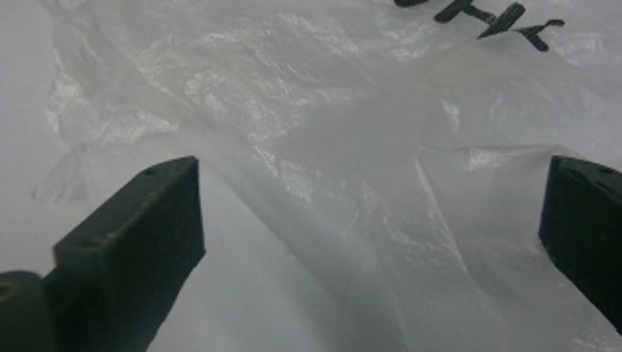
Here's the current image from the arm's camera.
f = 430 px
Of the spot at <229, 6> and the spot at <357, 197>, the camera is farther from the spot at <229, 6>.
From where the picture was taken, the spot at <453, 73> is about 159 mm away.
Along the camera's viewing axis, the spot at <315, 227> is 145 mm out.
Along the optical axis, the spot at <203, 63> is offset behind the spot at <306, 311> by 31 mm.
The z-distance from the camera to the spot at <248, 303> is 140 mm.
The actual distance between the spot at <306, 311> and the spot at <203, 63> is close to 101 mm.
